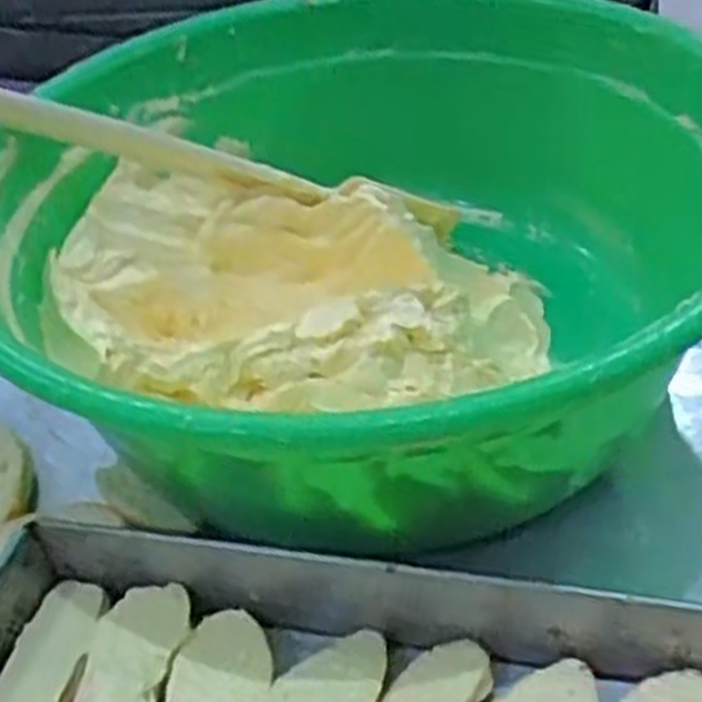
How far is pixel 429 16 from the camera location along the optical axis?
682 mm

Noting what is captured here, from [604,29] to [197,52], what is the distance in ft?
0.891

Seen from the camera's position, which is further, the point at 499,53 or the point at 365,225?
the point at 499,53

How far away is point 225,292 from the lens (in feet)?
2.065

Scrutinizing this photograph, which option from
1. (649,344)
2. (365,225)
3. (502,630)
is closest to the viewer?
(649,344)

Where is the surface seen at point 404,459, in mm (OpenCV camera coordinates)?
(21, 43, 399)

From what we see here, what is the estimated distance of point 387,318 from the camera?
499 mm

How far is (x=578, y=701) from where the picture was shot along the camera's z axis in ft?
1.339

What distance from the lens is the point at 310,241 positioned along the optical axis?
636 mm

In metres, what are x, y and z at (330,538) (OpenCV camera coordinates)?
(-0.010, 0.087, 0.467)

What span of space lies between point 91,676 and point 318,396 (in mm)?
159

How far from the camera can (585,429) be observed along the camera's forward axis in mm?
425

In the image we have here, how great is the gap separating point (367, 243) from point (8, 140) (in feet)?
0.691

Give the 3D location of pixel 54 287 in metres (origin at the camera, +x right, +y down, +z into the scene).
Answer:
(-0.155, -0.033, 0.539)

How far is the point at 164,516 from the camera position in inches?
20.21

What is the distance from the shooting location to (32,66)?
3.214ft

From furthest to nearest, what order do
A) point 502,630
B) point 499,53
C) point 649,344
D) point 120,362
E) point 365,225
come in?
point 499,53 > point 365,225 > point 120,362 > point 502,630 > point 649,344

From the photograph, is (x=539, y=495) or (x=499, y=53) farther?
(x=499, y=53)

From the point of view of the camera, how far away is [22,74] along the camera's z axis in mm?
991

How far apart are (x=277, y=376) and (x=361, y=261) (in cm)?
17.5

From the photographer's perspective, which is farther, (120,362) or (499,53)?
(499,53)

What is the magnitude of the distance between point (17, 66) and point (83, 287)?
52.2 centimetres

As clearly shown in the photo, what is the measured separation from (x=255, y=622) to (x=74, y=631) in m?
0.082
